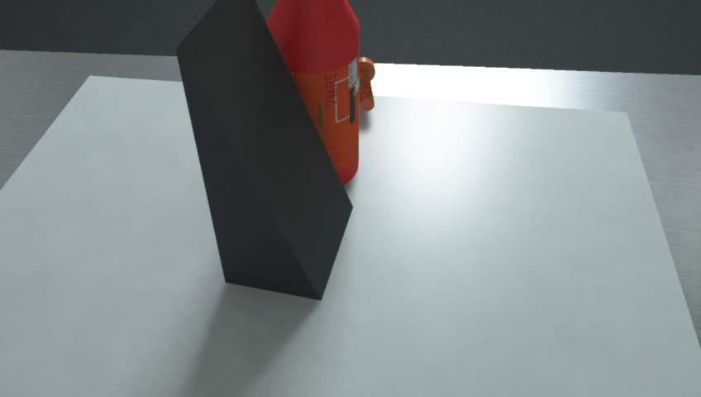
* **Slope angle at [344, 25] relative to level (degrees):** 62
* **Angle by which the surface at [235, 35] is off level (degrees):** 69
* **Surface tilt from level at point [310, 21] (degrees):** 63
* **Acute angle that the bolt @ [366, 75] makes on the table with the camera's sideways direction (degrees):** 86
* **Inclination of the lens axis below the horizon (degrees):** 43
